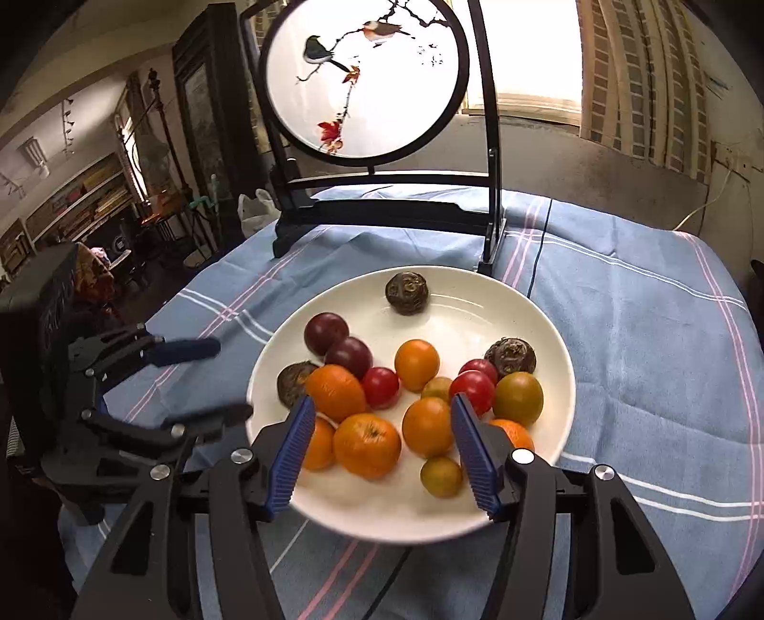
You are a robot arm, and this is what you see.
In this image, is the dark wrinkled fruit at pixel (x=407, y=294) narrower than 0.02 m? Answer: No
Could you tell me how far apart the white plate at pixel (x=471, y=311) and the dark wrinkled fruit at pixel (x=407, y=294) really are? Roughly is fine. Answer: 0.06 m
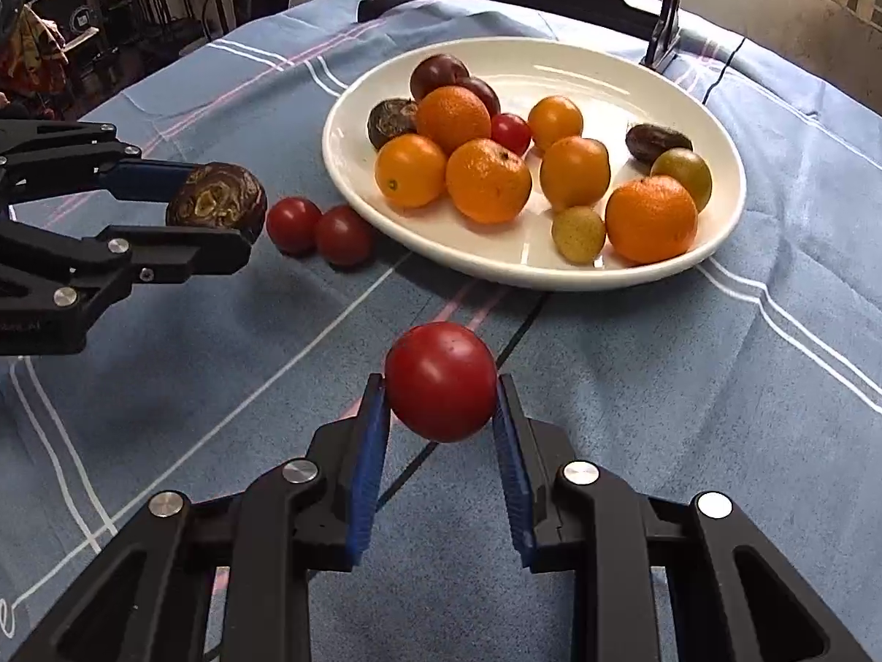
In this image, is the red tomato at pixel (x=440, y=371) narrower than 0.07 m? Answer: Yes
Could you tell me how far apart the white plate at pixel (x=619, y=94) and the dark wrinkled fruit at pixel (x=647, y=140) really are? Roughly is fine. Answer: 0.09 m
